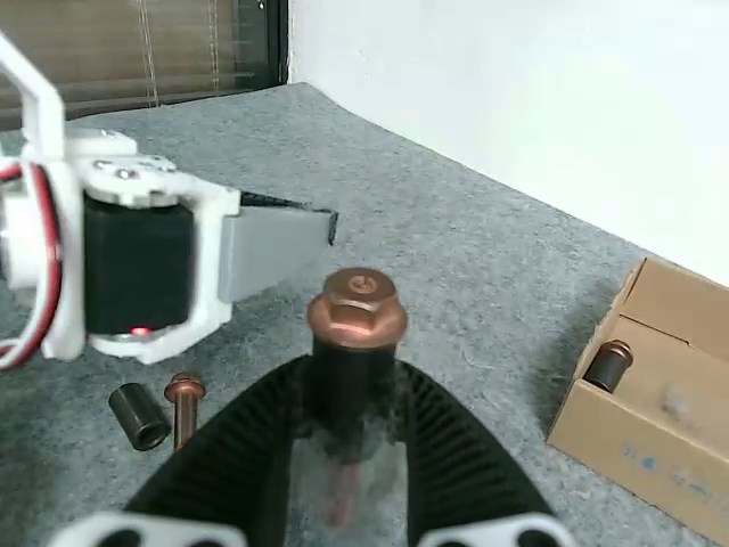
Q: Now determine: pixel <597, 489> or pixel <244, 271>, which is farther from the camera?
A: Pixel <597, 489>
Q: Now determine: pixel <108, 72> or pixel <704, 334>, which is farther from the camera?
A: Pixel <108, 72>
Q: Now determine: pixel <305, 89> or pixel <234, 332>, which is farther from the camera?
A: Pixel <305, 89>
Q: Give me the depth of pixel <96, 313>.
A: 14.0 centimetres
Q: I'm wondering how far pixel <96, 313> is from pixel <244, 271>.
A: 4.3 centimetres
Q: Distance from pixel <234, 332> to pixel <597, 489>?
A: 22.8 centimetres
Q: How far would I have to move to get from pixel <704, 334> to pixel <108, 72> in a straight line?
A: 69.9 centimetres
